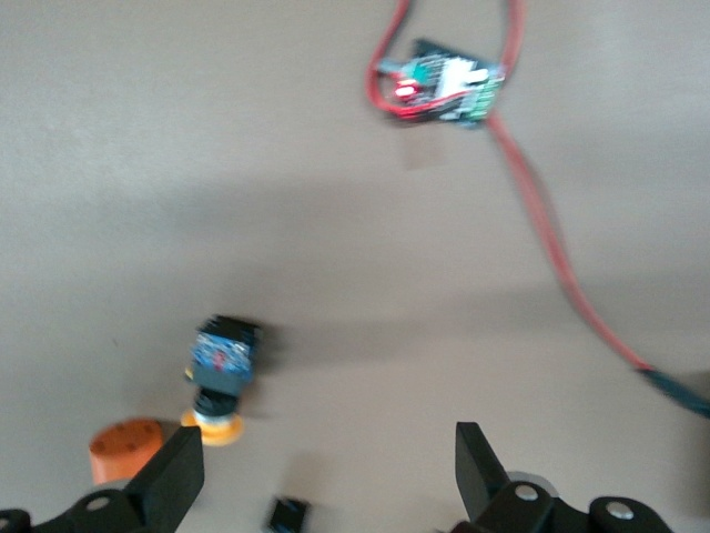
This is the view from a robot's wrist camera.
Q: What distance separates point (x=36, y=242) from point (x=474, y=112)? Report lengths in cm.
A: 30 centimeters
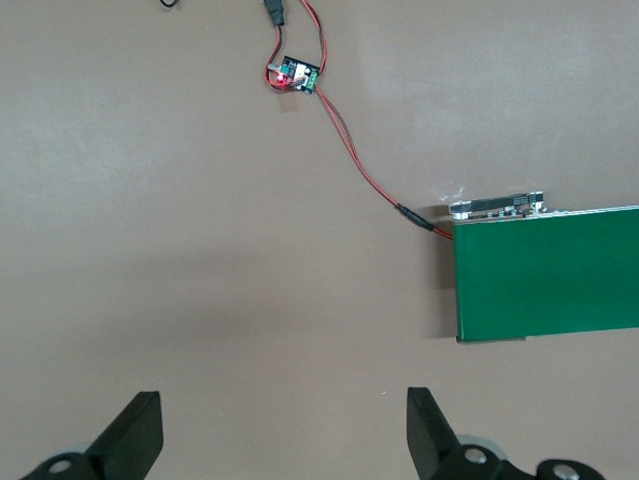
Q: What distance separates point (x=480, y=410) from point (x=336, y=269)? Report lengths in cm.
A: 30 centimeters
